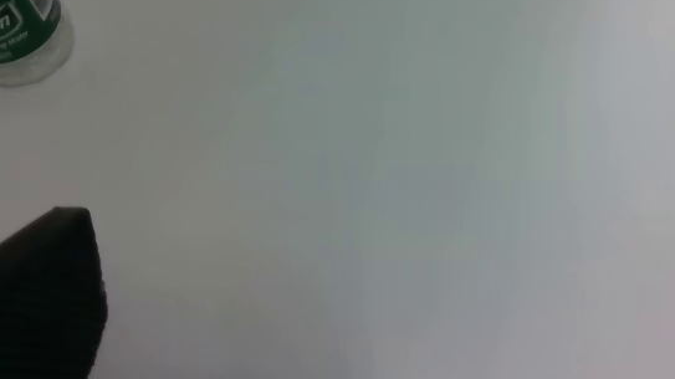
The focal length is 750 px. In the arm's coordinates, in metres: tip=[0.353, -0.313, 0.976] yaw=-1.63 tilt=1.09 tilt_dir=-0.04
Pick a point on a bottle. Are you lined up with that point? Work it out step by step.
Bottle: pixel (25, 19)
Spot straight below the gripper: below the image
Gap right in the image ≈ -0.201 m
Gap up in the image ≈ 0.224 m
Image right, in the arm's axes = (cos(yaw), sin(yaw)) = (cos(-1.63), sin(-1.63)) = (-0.059, -0.998)
Image up, in the arm's axes = (-sin(yaw), cos(yaw)) = (0.998, -0.059)
Move = gap right × image right + gap up × image up = -0.201 × (-0.059, -0.998) + 0.224 × (0.998, -0.059) = (0.235, 0.187) m
Target = tip + move = (0.353, -0.313) + (0.235, 0.187) = (0.588, -0.126) m
Length of the move = √(0.235² + 0.187²) = 0.300 m
Lined up (within 0.02 m)? 0.300 ≥ 0.02, so no
